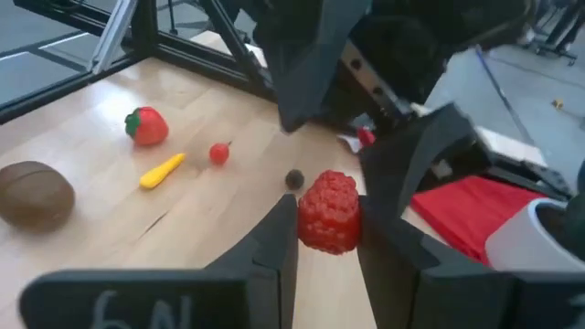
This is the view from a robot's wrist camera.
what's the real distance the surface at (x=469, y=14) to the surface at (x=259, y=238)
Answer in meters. It's about 0.155 m.
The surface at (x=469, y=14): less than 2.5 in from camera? no
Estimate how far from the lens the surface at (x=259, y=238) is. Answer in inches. Close to 2.8 in.
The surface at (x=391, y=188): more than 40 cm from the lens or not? no
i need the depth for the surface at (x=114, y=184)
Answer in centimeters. Depth: 31.5 cm.
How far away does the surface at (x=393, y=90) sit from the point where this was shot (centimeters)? About 17.0 cm from the camera.
